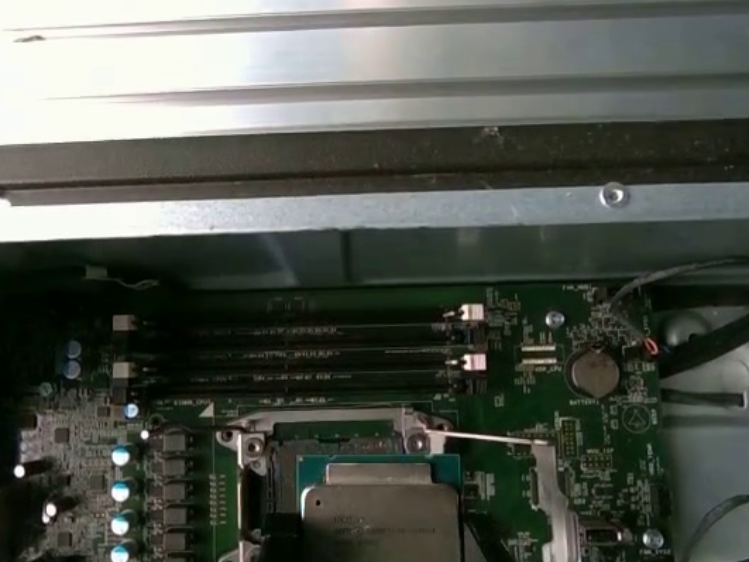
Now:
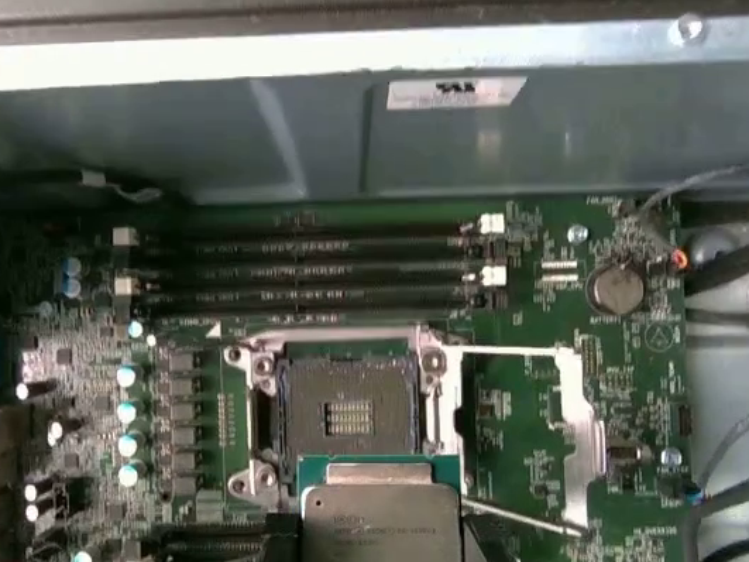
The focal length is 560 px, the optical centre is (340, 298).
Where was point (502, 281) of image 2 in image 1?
[483, 367]
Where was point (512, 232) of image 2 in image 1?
[493, 317]
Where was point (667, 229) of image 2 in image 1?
[640, 315]
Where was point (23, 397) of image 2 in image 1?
[20, 476]
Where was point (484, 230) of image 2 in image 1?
[465, 318]
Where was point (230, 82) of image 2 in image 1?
[218, 233]
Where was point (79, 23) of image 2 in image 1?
[86, 186]
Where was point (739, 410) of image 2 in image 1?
[718, 490]
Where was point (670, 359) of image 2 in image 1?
[648, 440]
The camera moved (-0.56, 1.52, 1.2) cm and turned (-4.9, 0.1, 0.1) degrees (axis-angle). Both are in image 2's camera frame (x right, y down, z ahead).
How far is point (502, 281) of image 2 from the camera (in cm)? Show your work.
Match in image 1: (483, 367)
Lens distortion: small
Without the rotation = (483, 367) rotated by (4.9, -0.1, -0.1) degrees = (481, 319)
Disparity in y = 319 - 281 = 38 px
Pixels from centre = 319 - 298 = 21 px
Depth = (focal length * move down - pixels from centre * move ahead) / disparity = (560 * 1.52 - 21 * 1.2) / 38 = (851.2 - 25.2) / 38 = 826 / 38 = 21.7 cm
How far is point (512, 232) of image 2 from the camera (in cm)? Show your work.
Match in image 1: (493, 317)
Lens distortion: small
Without the rotation = (493, 317) rotated by (4.9, -0.1, -0.1) degrees = (492, 269)
Disparity in y = 269 - 232 = 37 px
Pixels from centre = 269 - 298 = -29 px
Depth = (focal length * move down - pixels from centre * move ahead) / disparity = (560 * 1.52 - (-29) * 1.2) / 37 = (851.2 - (-34.8)) / 37 = 886 / 37 = 23.9 cm
